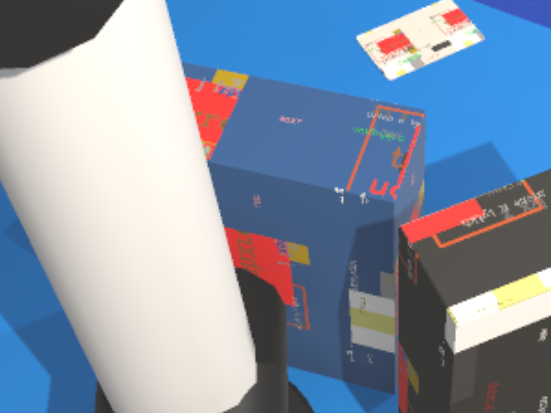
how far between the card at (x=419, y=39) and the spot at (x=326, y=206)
356 millimetres
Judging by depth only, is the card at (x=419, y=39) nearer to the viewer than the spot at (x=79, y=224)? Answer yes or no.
no
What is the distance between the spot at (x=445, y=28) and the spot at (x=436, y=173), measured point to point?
144 millimetres
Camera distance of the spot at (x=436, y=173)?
847 millimetres
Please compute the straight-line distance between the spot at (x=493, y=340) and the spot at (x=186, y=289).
147 millimetres
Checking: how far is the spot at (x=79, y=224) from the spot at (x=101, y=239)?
12 millimetres
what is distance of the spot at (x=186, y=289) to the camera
496 millimetres
